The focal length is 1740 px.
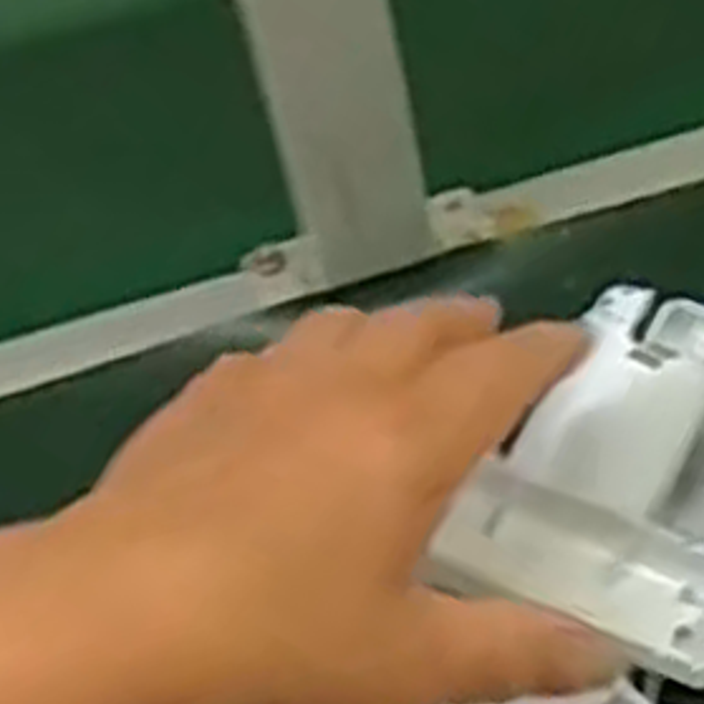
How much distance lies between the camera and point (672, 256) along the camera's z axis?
55.8cm

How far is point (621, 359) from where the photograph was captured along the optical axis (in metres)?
0.487

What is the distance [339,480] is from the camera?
363mm

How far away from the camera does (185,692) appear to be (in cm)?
34.9

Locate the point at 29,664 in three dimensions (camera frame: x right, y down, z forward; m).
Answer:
(-0.060, 0.059, 0.335)

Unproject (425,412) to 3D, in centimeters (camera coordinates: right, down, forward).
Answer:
(1.6, 1.3, 38.4)

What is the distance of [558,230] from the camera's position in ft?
1.874

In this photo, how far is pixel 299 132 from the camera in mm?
520

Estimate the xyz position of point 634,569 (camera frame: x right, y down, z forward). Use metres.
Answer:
(0.076, 0.059, 0.466)

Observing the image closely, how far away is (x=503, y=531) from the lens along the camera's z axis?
0.466 meters

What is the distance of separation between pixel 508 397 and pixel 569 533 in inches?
3.14

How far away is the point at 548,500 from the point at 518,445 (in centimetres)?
2.4

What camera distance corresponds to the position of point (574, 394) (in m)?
0.489

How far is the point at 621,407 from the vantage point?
1.582 feet

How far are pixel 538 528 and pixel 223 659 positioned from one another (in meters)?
0.140
